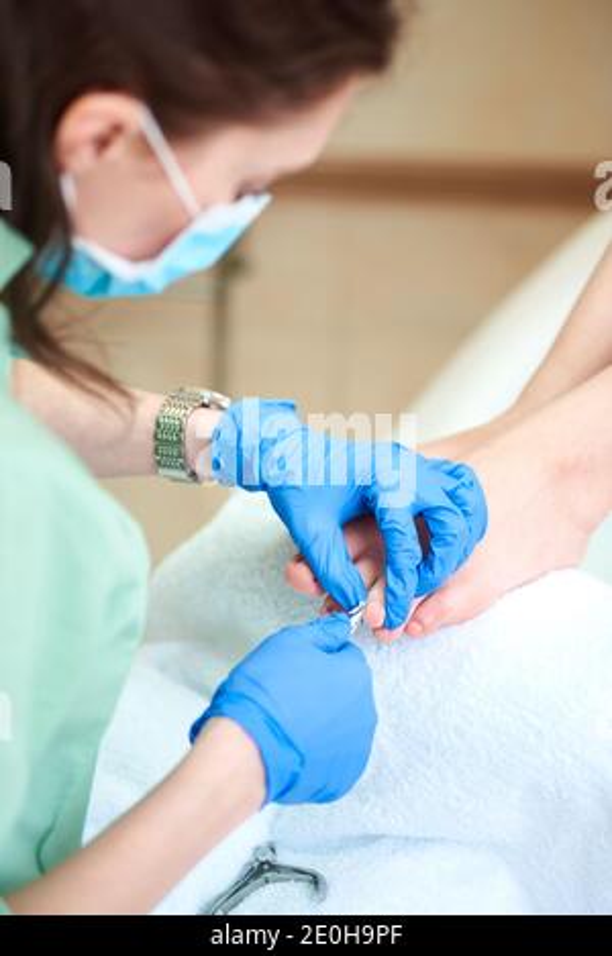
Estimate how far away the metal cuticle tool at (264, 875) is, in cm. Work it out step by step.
Edge pixels: (202, 909), (327, 889)
True size across the view ≈ 5.6 cm
Size in pixels = √((327 − 202)² + (909 − 889)²) = 127 px
Focal length ≈ 2200 px
Depth = focal length × true size ÷ size in pixels = 2200 × 5.6 ÷ 127 = 97.0 cm
